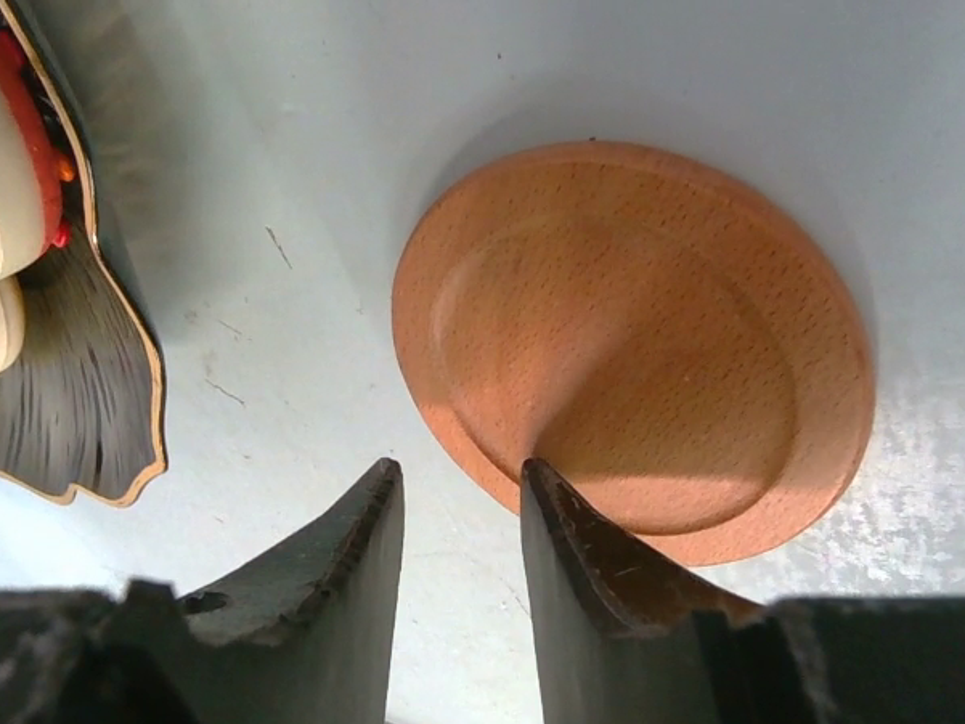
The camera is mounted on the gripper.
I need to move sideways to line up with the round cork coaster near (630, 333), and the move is 1.1 in to the right.
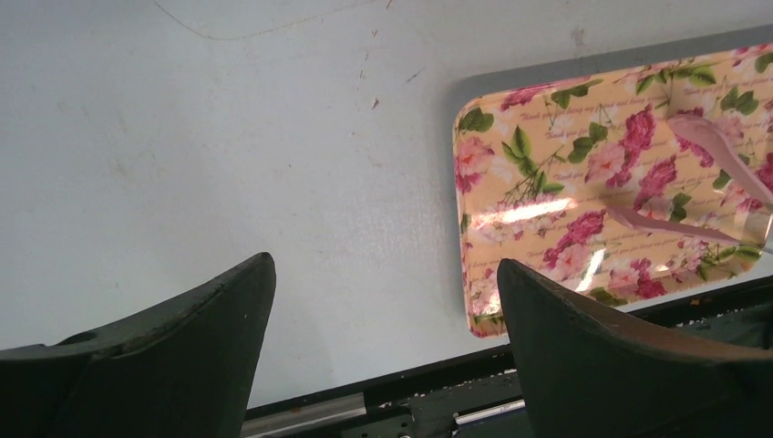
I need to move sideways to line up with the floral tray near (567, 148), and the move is 5.6 in to the right.
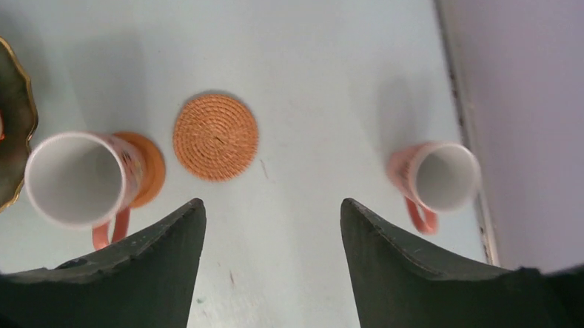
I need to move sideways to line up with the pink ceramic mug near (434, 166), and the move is 6.9 in to the right.
